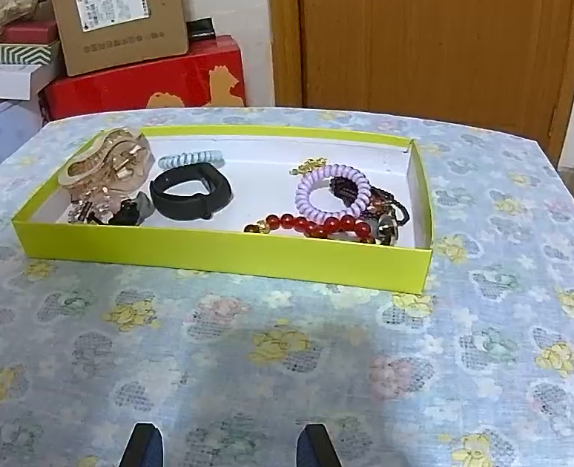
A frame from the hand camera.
**Question:** How much distance separates the camera from the spot at pixel [192, 429]? Report lengths in centimetres. Roughly is fine.
**Answer:** 19

**Question:** Which of the spot at pixel [463, 369] and the spot at pixel [28, 15] is at the front, depth-wise?
**Answer:** spot at pixel [463, 369]

**Question:** Does the spot at pixel [509, 366] lie beyond 9.2 cm of the camera? Answer yes or no.
**Answer:** yes

**Question:** What's the distance to the spot at pixel [233, 287] from the camera position? Report lengths in centimetres. Roughly is fine.
**Answer:** 27

